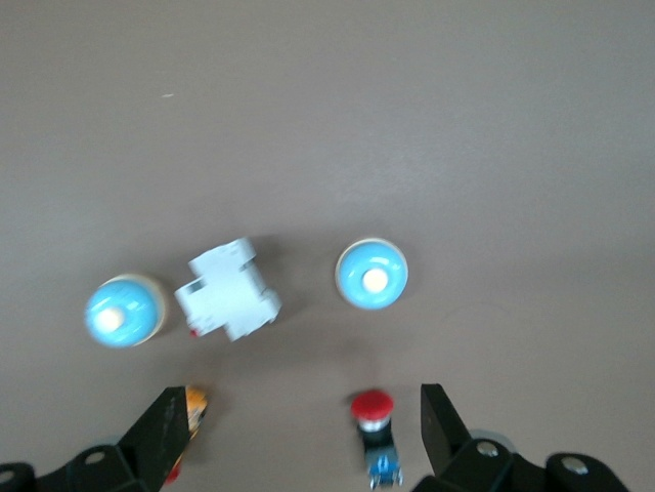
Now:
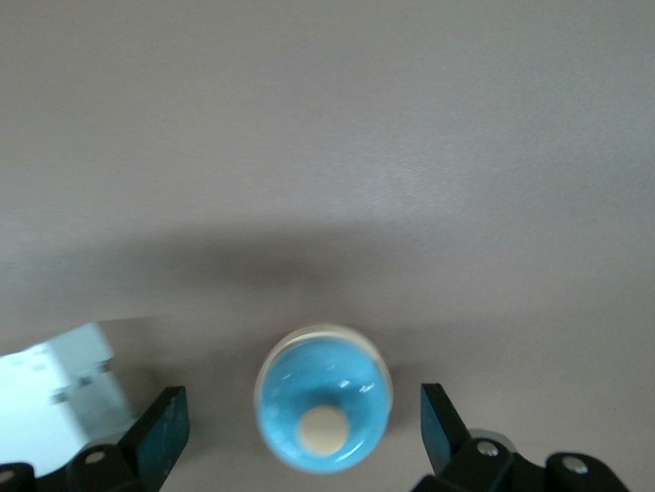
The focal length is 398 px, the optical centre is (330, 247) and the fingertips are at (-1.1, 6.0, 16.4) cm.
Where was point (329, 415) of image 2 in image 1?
[377, 272]
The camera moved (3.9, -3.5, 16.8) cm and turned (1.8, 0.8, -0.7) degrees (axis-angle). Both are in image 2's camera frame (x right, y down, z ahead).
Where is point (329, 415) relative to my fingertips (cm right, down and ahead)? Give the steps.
Same point in image 1: (377, 272)
Lens distortion: small
Without the rotation = (377, 272) rotated by (-1.8, -0.8, 0.7) degrees = (371, 285)
Parallax in y = 285 − 415 = -130 px
Pixels from centre = 285 − 247 = 38 px
Depth = (focal length × move down − pixels from centre × move ahead) ÷ parallax = (398 × (-3.5) − 38 × 16.8) ÷ (-130) = (-1393 − 638.4) ÷ (-130) = -2031.4 ÷ (-130) = 15.6 cm
Right of the camera = (x − centre x) × depth ÷ focal length = (329 − 330) × 15.6 ÷ 398 = 0.0 cm
Down from the camera = (y − centre y) × depth ÷ focal length = (415 − 247) × 15.6 ÷ 398 = 6.6 cm
Offset = (right, down, depth) − fingertips = (0.0, 6.6, 15.6) − (-1.1, 6.0, 16.4) = (1.1, 0.6, -0.8) cm
Between the fingers? yes
